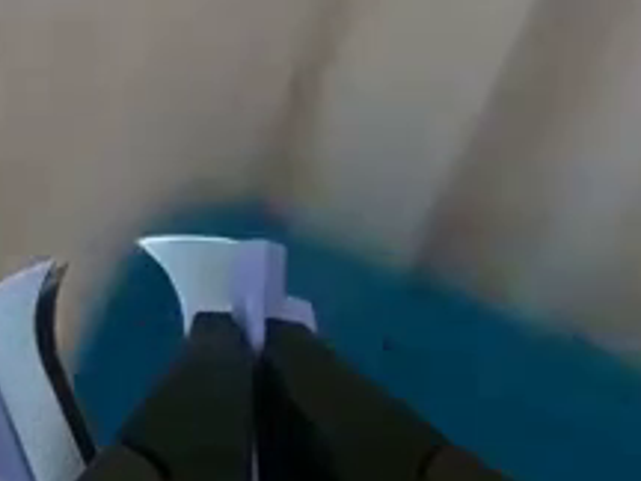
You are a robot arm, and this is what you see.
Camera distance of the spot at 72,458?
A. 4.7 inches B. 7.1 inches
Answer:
A
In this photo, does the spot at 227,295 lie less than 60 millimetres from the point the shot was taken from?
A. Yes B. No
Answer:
B
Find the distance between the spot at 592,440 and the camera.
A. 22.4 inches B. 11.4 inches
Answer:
B
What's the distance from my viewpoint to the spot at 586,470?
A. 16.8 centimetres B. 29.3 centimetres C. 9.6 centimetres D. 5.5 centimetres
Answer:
B
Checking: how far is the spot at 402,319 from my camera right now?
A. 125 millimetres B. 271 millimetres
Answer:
B
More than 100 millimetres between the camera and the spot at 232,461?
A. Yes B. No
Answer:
B
